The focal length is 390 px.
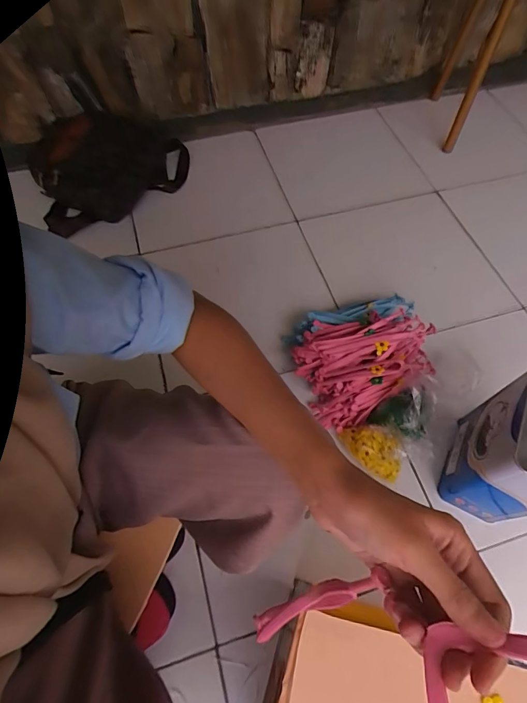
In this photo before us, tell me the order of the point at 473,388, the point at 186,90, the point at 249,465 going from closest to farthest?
1. the point at 249,465
2. the point at 473,388
3. the point at 186,90

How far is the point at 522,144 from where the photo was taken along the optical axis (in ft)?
3.614

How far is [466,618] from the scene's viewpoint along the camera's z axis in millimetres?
196

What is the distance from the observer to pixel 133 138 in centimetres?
91.2

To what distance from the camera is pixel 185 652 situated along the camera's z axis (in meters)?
0.571

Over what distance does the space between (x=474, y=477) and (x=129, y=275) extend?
0.554m

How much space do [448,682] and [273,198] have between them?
96.6 cm

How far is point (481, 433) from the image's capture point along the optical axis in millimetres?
611

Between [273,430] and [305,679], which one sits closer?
[273,430]

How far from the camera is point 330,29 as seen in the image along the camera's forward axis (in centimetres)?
94.4

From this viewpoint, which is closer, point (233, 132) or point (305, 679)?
point (305, 679)

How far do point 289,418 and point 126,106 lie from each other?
1.016 metres

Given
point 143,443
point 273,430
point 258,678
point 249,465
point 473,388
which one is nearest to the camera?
point 273,430

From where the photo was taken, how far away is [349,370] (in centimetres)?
70.5

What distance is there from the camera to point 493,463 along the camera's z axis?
1.728ft

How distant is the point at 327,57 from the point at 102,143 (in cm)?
61.7

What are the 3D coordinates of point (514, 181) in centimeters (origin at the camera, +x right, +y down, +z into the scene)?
(66.7, -45.1, 104.2)

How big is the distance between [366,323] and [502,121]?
3.039 feet

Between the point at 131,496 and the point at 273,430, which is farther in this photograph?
the point at 131,496

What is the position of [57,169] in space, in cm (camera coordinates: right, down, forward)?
(-46.4, -40.9, 88.2)

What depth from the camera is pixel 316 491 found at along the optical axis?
0.251 m

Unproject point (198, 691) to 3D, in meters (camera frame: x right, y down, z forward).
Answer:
(-0.092, 0.479, 0.552)

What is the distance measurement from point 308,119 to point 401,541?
117.1 centimetres
